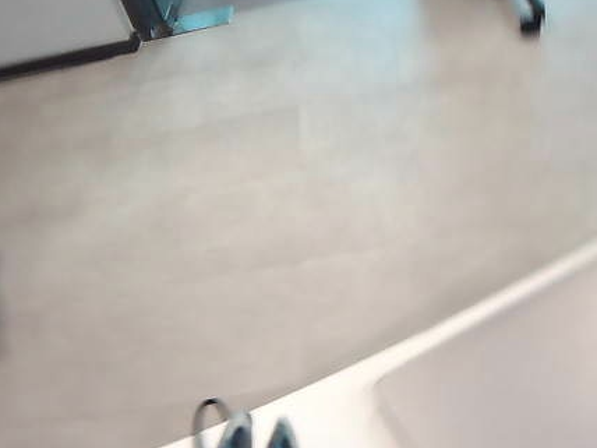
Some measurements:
Q: Estimate how far from the lens point (462, 145) is.
(a) 3.19 m
(b) 6.52 m
(c) 1.56 m
A: (c) 1.56 m
Q: how about point (310, 63), is it farther than 4.7 m from the camera
(a) Yes
(b) No
A: (b) No
Q: How far off is point (49, 426) from whoever took this picture?
(a) 2.67 m
(b) 1.31 m
(c) 0.65 m
A: (b) 1.31 m
Q: How far away does point (186, 277) sit from the point where this was shot?
(a) 2.26 m
(b) 0.99 m
(c) 1.49 m
(d) 0.65 m
A: (c) 1.49 m
Q: Could you estimate how far point (399, 163) is from the camera?
(a) 3.13 m
(b) 2.22 m
(c) 1.58 m
A: (c) 1.58 m
Q: What distance separates point (197, 98) from the camera?
(a) 1.40 m
(b) 2.04 m
(c) 2.97 m
A: (b) 2.04 m
Q: Give the depth of point (437, 441) relative to the camera.
(a) 0.20 m
(b) 0.62 m
(c) 0.11 m
(d) 0.35 m
A: (d) 0.35 m
